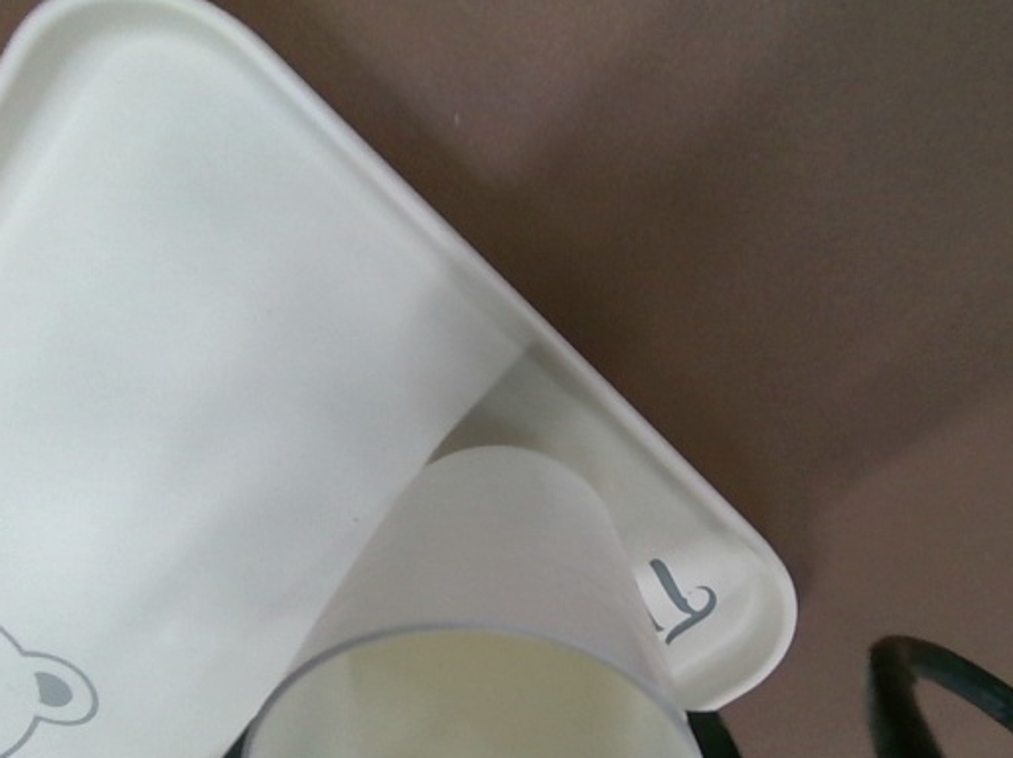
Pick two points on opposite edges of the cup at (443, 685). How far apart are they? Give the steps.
True size: about 5.9 cm
Edges: (281, 685), (670, 685)
Size in the image = 670 - 281 = 389 px
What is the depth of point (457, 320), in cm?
17.1
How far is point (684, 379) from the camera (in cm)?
18.0
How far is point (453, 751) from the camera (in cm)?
15.1
